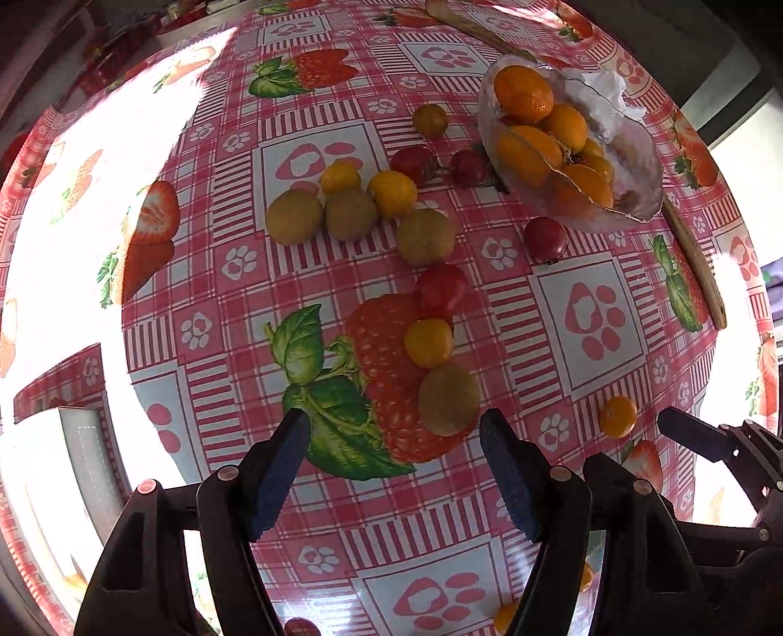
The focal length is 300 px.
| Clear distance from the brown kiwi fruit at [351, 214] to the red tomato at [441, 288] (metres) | 0.031 m |
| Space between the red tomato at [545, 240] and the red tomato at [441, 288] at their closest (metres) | 0.043 m |
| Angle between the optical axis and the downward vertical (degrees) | 13° |
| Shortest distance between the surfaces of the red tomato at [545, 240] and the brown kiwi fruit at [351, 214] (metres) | 0.073 m |
